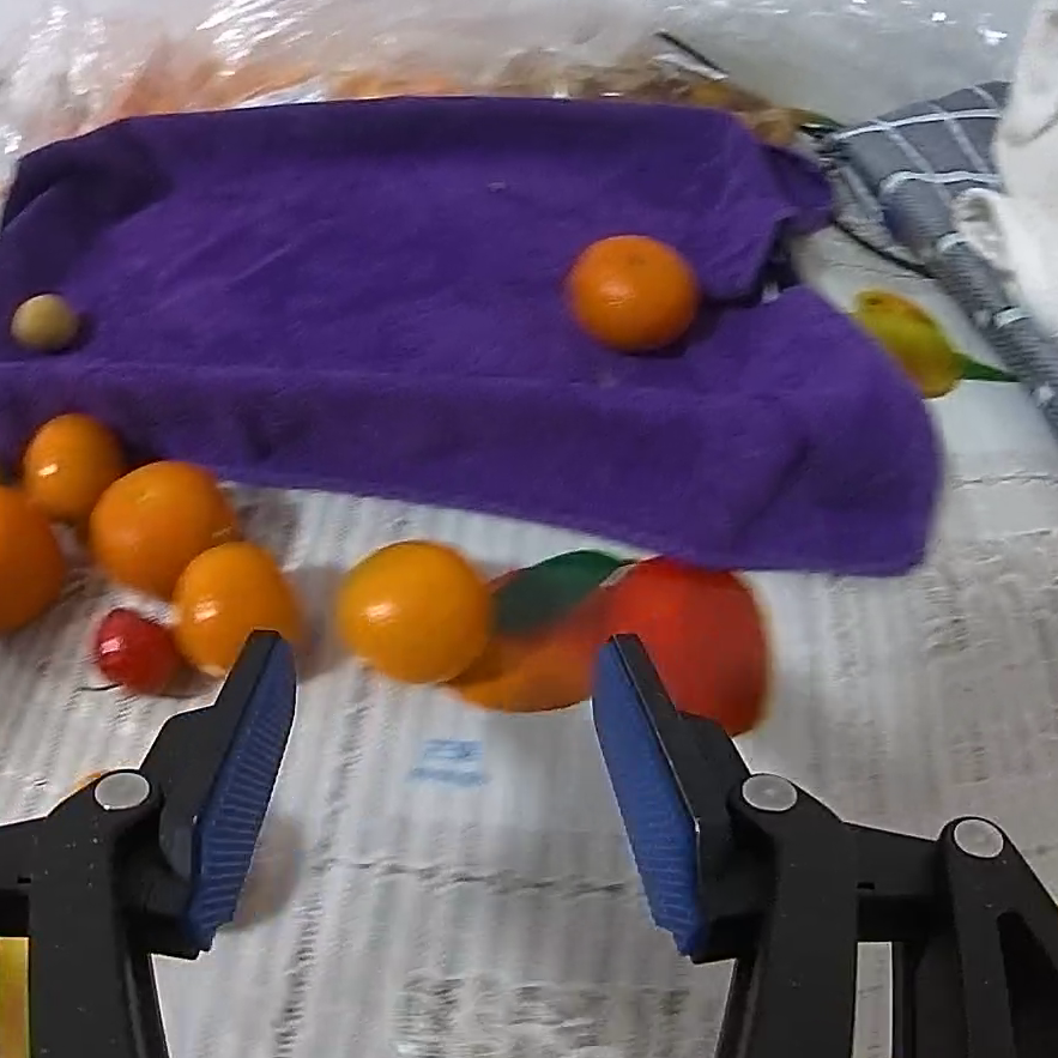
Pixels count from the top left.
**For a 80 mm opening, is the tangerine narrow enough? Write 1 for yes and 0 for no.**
1

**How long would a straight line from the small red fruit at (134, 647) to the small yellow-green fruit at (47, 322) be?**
162 mm

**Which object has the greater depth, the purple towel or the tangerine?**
The purple towel

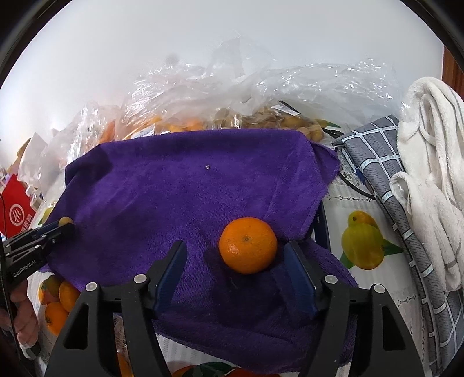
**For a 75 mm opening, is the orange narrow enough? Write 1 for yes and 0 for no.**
1

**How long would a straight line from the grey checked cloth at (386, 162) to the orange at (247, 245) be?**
180 mm

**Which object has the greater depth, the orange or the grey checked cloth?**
The grey checked cloth

